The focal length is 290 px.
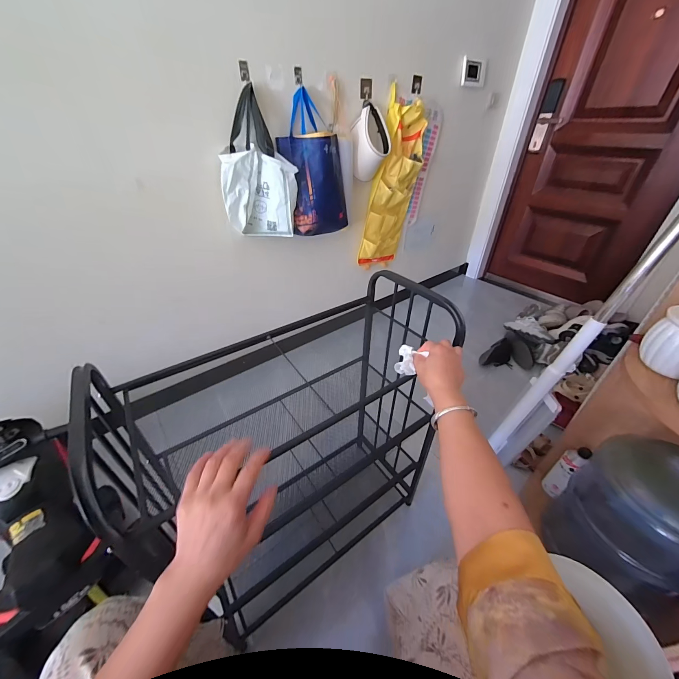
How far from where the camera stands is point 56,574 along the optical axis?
0.60 metres

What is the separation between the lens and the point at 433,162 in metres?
1.75

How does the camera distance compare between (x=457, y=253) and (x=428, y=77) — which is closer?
(x=428, y=77)

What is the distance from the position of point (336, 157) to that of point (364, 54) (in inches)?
17.27

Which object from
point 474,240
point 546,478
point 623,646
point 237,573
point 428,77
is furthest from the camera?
point 474,240

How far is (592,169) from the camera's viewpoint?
181.0cm

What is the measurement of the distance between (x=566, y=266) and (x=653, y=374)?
1.87 m

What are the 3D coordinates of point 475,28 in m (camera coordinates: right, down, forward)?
(0.684, -1.565, 1.457)

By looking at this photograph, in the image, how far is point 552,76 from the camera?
180.6 centimetres

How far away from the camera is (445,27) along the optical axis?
4.433ft

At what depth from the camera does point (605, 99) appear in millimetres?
1695

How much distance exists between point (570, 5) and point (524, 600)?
2.80m

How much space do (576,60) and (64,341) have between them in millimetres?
3300

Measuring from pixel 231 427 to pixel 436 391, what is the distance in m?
0.51

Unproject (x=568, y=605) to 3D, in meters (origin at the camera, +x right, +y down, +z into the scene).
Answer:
(0.197, 0.229, 0.249)

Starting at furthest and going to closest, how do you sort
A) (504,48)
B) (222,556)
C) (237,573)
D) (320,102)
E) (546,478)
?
(504,48) > (320,102) > (546,478) > (237,573) > (222,556)

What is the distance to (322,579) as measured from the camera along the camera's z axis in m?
0.86

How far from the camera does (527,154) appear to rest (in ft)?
6.61

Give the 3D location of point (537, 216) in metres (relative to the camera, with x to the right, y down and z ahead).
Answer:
(1.449, -0.901, 2.117)

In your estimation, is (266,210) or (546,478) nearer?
(546,478)

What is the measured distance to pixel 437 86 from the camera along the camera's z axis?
145.6 cm

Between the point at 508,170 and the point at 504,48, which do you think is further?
the point at 508,170

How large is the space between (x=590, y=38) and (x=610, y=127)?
494mm
